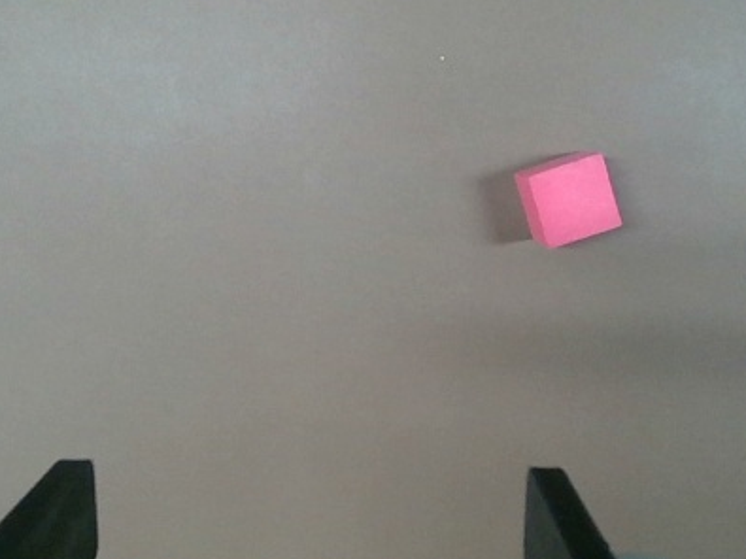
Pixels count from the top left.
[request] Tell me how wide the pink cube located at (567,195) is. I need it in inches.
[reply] Around 2.6 inches across.
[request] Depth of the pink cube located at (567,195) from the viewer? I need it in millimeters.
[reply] Its depth is about 565 millimeters.
